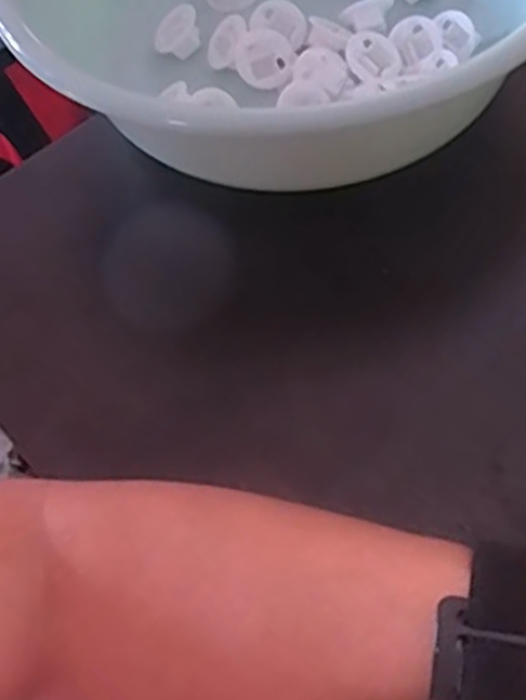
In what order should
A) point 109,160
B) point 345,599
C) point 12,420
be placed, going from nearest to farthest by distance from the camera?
point 345,599 < point 12,420 < point 109,160

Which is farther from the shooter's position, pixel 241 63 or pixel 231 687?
pixel 241 63

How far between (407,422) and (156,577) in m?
0.129

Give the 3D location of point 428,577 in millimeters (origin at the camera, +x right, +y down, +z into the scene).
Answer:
(51, 70, 261)

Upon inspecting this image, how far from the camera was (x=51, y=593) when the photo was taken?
0.268 metres

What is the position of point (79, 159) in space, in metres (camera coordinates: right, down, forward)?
(-0.100, -0.104, 0.453)

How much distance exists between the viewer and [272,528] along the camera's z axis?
0.274m

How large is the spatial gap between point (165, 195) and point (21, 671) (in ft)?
0.802

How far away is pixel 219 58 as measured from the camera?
47.7 centimetres

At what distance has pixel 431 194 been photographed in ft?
1.355

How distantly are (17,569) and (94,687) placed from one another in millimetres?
45

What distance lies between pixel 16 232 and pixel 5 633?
231mm

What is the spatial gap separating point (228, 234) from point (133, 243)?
1.90 inches

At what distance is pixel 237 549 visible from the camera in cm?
27.0

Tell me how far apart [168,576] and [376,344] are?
153 mm

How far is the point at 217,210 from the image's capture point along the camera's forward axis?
1.400 feet

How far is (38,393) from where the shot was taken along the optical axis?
0.401 metres

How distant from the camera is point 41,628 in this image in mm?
267

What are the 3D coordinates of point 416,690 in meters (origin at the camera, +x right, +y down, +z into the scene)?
(0.046, 0.101, 0.255)

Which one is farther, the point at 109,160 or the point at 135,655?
the point at 109,160

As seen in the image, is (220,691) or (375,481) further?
(375,481)

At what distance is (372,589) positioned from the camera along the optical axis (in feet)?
0.854

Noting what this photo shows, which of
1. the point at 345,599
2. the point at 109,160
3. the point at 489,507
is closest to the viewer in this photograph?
the point at 345,599
